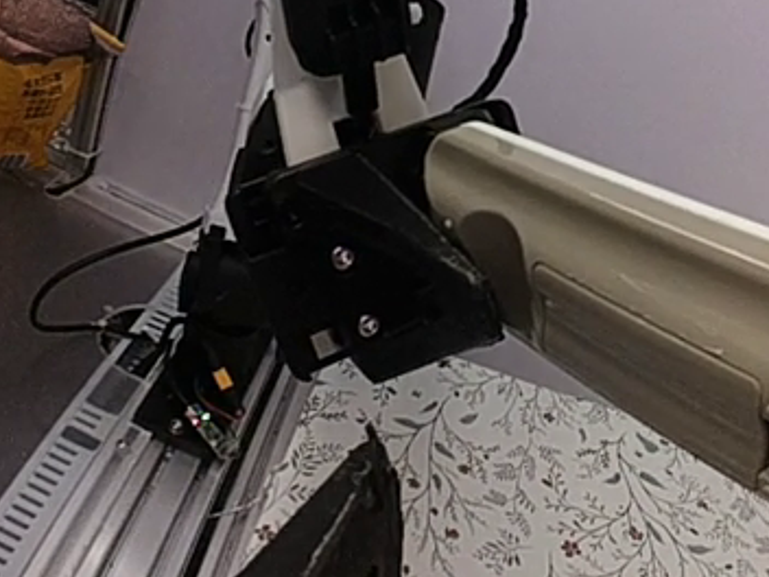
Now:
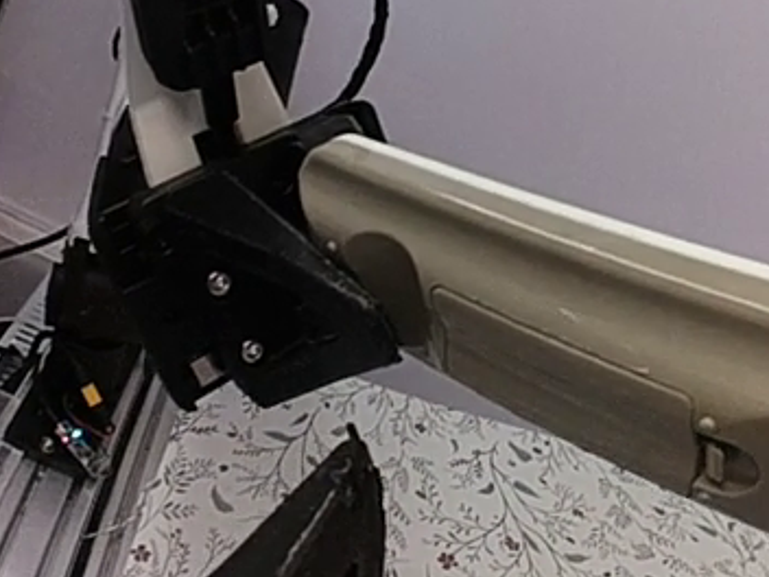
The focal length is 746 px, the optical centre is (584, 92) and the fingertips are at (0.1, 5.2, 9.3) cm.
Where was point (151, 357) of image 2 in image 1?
[278, 338]
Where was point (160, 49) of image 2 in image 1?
[305, 36]
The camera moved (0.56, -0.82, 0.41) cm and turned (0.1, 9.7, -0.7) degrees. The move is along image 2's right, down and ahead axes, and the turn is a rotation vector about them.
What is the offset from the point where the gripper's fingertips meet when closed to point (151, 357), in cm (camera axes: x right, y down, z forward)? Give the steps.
In image 1: (278, 338)
Lens distortion: too large to triangulate
Estimated depth ≈ 17.7 cm
Right of the camera ≈ -12.2 cm
Down from the camera ≈ 7.5 cm
From the fingertips = (right, down, depth) - fingertips = (-12.2, 7.5, 17.7) - (0.1, 5.2, 9.3) = (-12.3, 2.3, 8.4) cm
If I closed now, would that point be between the fingertips? no
